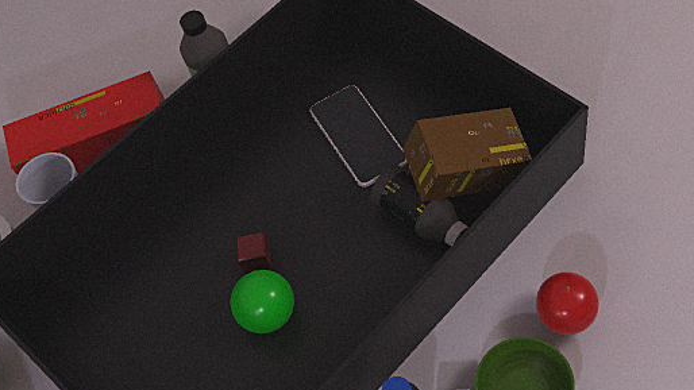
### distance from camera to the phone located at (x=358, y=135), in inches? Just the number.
48.5

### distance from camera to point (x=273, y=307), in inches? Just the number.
42.2

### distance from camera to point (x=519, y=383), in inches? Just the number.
41.1

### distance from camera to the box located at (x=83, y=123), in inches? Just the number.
48.9

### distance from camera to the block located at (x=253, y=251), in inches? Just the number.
45.0

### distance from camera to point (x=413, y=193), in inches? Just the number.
44.2

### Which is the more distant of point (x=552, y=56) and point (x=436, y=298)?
point (x=552, y=56)

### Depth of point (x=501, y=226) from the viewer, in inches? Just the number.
42.3

